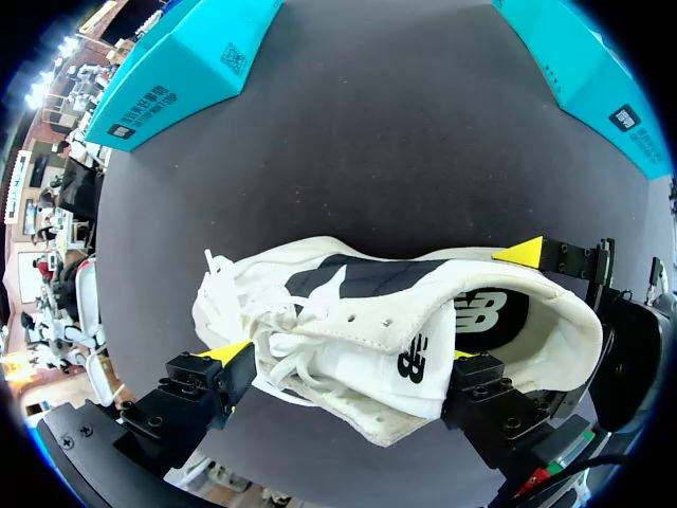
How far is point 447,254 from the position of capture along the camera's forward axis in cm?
15.6

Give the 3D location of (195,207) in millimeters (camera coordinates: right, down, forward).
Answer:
(-172, -63, 229)

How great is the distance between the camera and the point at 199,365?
68 mm

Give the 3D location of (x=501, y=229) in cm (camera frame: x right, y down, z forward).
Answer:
(14.2, -2.6, 15.2)

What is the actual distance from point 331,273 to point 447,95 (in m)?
0.20

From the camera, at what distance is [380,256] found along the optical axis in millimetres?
180

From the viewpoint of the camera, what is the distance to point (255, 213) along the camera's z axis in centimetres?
20.7

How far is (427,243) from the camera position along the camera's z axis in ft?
0.56

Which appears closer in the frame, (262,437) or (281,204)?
(281,204)

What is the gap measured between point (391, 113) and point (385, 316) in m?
0.18

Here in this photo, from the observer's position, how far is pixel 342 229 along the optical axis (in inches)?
7.34

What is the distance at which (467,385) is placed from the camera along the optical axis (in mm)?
61

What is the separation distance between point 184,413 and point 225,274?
110 mm

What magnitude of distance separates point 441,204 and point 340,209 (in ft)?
0.28

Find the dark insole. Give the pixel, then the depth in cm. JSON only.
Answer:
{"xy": [493, 313], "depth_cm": 12.4}

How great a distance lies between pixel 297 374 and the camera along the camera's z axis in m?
0.10

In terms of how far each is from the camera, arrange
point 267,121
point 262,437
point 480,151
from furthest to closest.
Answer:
1. point 262,437
2. point 267,121
3. point 480,151

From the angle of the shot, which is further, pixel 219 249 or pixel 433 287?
pixel 219 249
